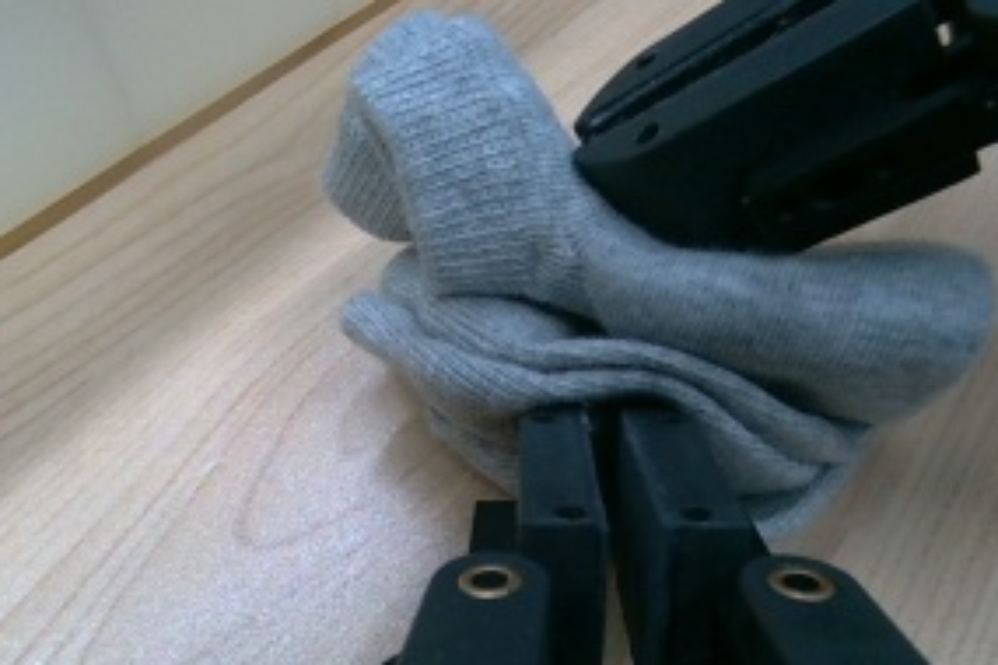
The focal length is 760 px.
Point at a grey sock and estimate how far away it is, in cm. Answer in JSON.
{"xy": [695, 334], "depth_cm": 8.5}
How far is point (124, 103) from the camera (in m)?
0.144
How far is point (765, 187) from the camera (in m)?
0.082
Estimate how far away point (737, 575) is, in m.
0.069
